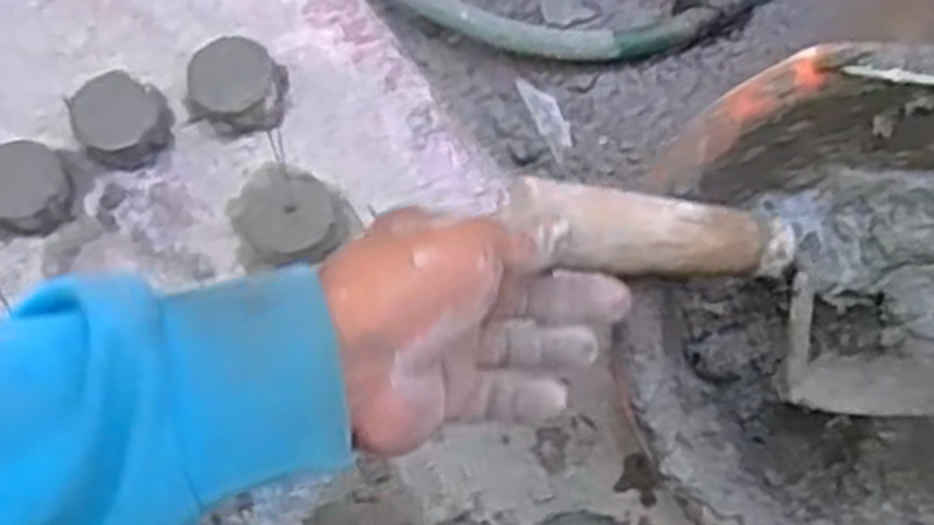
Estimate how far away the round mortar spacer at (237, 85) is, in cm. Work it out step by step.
Edges: (187, 85), (288, 85)
Real size: about 5.2 cm
Apparent size = 288 - 187 = 101 px
Focal length: about 1170 px
Depth = focal length * real size / apparent size = 1170 * 5.2 / 101 = 60.2 cm
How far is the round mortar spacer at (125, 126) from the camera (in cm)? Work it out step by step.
Edges: (70, 119), (171, 119)
Real size: about 5.1 cm
Apparent size = 171 - 70 = 101 px
Depth = focal length * real size / apparent size = 1170 * 5.1 / 101 = 59.1 cm
